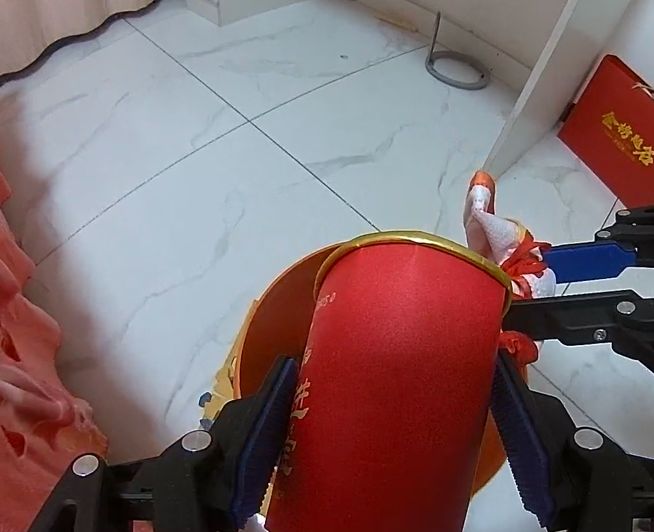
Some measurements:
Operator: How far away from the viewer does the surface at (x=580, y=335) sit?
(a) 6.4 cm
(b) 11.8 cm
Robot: (b) 11.8 cm
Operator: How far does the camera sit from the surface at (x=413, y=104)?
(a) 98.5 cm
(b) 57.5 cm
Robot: (a) 98.5 cm
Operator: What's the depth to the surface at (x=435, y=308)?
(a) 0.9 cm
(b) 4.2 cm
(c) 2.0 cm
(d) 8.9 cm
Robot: (d) 8.9 cm
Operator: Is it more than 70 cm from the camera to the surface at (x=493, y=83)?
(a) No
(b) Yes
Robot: (b) Yes
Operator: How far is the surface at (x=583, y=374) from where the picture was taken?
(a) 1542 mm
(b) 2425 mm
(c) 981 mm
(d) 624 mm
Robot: (d) 624 mm
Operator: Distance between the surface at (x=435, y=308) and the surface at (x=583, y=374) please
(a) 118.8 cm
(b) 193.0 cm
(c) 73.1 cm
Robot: (c) 73.1 cm
